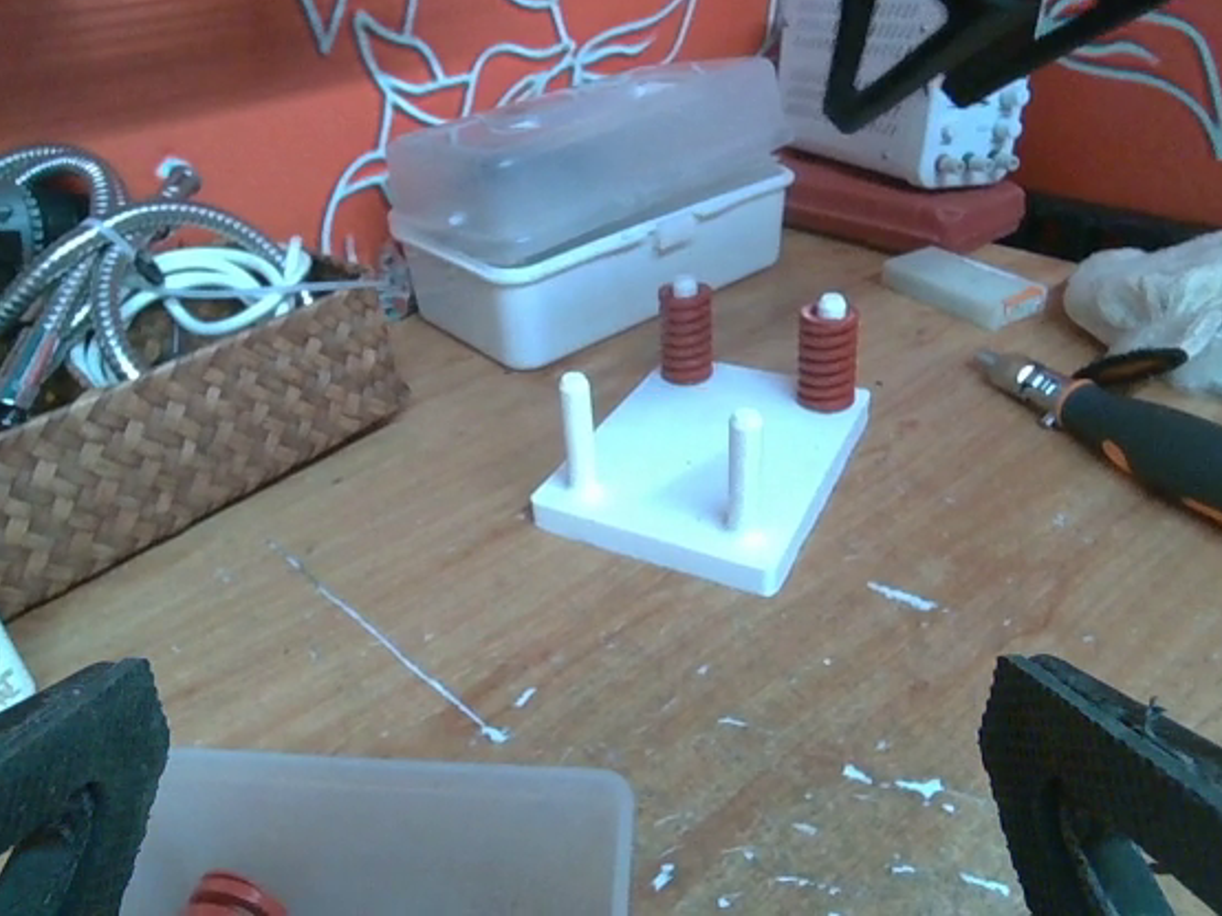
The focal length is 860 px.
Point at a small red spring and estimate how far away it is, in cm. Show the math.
Pixel: (826, 382)
Edges: (827, 293), (827, 412)
Apparent span = 412 - 293 = 119 px
Actual span ~ 6.2 cm
Depth = focal length * actual span / apparent span = 860 * 6.2 / 119 = 44.8 cm
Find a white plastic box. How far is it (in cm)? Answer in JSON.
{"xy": [529, 315], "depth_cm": 52.1}
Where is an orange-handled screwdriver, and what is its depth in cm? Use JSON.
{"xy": [1190, 459], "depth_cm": 36.7}
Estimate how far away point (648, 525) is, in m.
0.383
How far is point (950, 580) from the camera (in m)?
0.355
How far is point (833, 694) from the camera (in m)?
0.311
